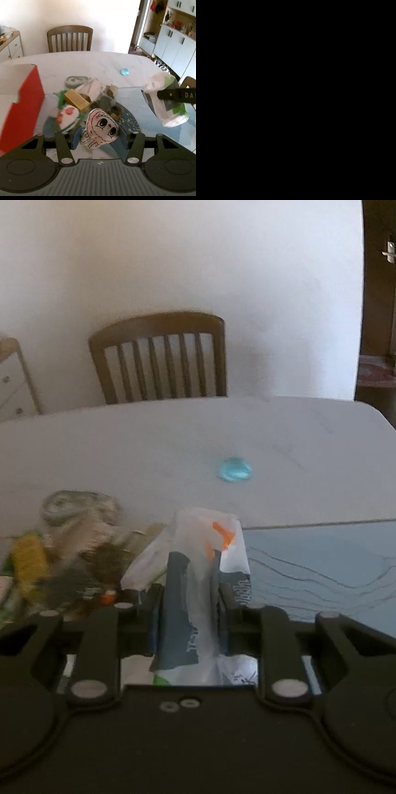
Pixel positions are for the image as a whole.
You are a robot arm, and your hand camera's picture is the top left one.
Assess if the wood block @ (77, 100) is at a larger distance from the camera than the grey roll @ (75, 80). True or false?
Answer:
False
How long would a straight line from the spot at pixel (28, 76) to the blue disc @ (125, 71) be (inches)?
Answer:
About 13 in
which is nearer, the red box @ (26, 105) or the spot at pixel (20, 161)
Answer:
The spot at pixel (20, 161)
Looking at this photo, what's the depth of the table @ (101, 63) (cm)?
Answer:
About 44 cm
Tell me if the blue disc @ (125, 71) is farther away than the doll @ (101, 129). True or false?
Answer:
True
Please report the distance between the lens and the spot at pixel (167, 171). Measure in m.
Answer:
About 0.04 m
